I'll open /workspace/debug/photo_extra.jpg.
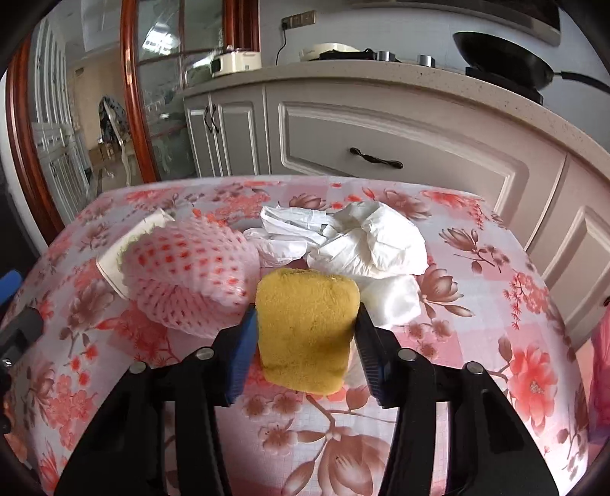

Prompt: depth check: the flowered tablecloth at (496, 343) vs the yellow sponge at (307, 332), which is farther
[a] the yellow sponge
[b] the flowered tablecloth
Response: [b] the flowered tablecloth

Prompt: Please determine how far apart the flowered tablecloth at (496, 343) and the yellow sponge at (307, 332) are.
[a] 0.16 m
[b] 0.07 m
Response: [a] 0.16 m

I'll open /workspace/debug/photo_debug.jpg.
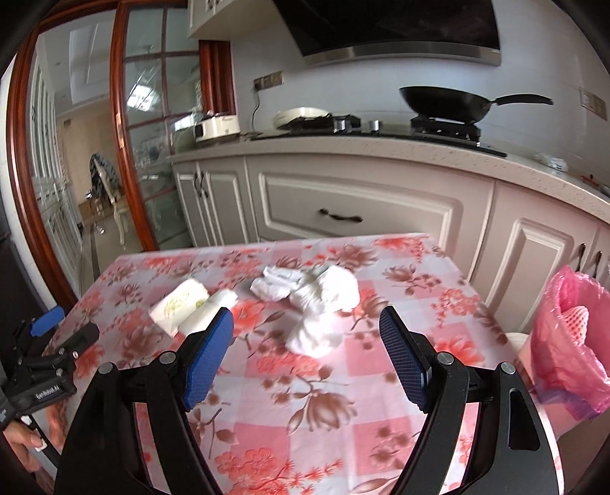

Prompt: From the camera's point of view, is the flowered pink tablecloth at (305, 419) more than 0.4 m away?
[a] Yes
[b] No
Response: [b] No

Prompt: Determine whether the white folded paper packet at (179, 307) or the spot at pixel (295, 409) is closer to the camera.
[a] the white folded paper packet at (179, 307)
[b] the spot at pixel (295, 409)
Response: [b] the spot at pixel (295, 409)

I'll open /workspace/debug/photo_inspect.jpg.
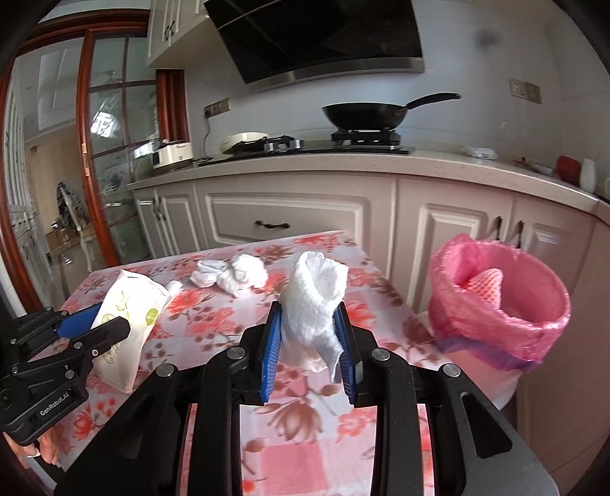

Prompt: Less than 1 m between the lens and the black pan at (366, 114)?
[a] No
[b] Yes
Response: [b] Yes

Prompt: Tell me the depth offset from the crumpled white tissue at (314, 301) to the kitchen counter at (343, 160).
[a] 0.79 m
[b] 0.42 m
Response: [b] 0.42 m

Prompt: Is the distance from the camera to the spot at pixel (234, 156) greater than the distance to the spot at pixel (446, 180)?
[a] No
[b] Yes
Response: [b] Yes

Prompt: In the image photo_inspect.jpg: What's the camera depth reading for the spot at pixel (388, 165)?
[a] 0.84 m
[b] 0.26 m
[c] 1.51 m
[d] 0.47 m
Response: [d] 0.47 m

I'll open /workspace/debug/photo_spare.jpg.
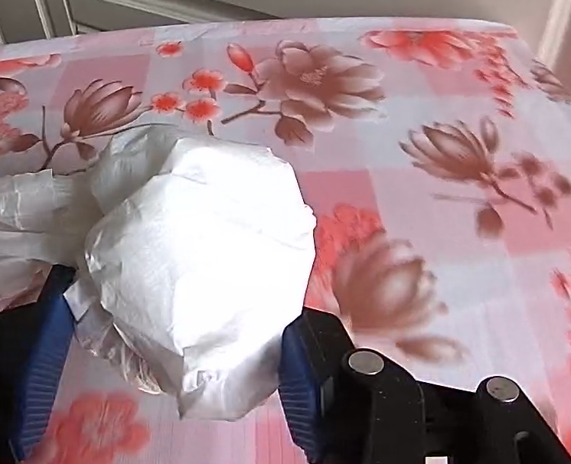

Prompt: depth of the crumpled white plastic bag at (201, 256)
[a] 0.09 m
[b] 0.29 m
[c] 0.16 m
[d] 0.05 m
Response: [a] 0.09 m

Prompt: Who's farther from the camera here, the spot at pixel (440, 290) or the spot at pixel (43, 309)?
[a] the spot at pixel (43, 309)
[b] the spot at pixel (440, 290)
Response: [b] the spot at pixel (440, 290)

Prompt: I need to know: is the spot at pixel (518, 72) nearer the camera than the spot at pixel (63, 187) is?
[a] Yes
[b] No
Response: [b] No

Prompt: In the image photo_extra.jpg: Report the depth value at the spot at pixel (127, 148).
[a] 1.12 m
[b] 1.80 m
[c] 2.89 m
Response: [b] 1.80 m

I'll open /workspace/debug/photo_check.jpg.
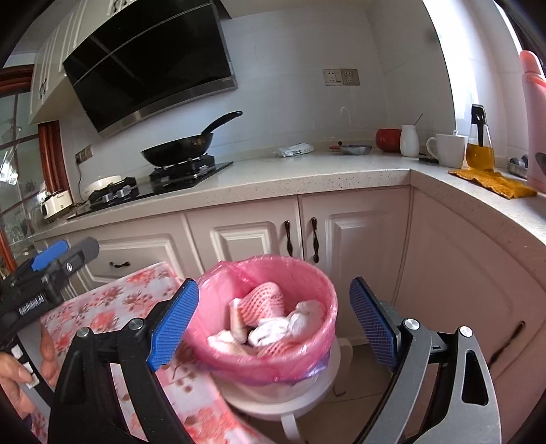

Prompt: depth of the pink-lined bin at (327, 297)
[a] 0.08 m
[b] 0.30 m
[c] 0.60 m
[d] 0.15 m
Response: [b] 0.30 m

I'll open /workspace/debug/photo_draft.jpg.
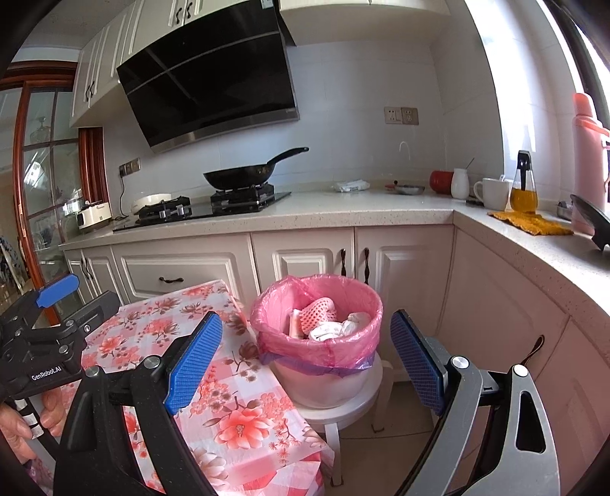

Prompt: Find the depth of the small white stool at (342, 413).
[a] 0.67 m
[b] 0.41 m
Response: [b] 0.41 m

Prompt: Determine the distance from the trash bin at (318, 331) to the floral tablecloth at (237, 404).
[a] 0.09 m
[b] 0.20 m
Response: [b] 0.20 m

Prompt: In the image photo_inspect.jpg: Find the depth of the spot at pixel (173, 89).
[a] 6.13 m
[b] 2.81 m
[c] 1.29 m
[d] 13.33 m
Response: [c] 1.29 m

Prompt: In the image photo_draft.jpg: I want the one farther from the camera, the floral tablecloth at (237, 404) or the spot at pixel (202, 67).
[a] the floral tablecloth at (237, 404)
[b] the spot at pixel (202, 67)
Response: [b] the spot at pixel (202, 67)

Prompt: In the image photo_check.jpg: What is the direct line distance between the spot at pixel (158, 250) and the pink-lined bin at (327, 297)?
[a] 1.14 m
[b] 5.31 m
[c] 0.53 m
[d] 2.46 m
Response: [c] 0.53 m

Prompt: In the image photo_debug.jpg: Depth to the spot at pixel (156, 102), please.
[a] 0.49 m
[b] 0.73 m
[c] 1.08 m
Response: [c] 1.08 m

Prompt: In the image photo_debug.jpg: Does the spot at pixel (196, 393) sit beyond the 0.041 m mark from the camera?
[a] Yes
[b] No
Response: [a] Yes

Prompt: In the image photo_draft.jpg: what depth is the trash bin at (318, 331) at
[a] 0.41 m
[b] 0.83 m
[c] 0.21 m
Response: [a] 0.41 m

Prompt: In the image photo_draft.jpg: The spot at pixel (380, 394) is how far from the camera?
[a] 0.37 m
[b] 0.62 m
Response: [b] 0.62 m

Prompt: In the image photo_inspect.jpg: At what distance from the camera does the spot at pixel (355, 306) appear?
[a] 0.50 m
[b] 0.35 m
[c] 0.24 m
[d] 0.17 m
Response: [b] 0.35 m

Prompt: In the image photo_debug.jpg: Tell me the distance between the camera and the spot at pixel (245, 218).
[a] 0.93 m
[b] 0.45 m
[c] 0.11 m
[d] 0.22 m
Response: [a] 0.93 m

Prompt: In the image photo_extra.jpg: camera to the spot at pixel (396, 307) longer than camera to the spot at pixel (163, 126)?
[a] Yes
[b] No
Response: [b] No

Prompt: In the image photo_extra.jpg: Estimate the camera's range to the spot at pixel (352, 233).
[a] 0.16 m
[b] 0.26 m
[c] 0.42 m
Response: [a] 0.16 m

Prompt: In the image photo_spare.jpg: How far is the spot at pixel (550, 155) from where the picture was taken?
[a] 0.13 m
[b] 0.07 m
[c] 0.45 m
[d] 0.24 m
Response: [d] 0.24 m

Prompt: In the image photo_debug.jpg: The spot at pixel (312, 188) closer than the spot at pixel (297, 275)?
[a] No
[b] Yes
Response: [a] No

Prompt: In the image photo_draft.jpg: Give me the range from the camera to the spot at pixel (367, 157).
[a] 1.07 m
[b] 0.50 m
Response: [a] 1.07 m

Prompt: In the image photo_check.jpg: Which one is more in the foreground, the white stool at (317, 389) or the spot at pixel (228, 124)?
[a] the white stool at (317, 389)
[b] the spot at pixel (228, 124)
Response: [a] the white stool at (317, 389)

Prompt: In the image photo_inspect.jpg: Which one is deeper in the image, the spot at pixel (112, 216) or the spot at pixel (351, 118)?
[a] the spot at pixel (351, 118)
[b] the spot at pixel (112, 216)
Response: [b] the spot at pixel (112, 216)

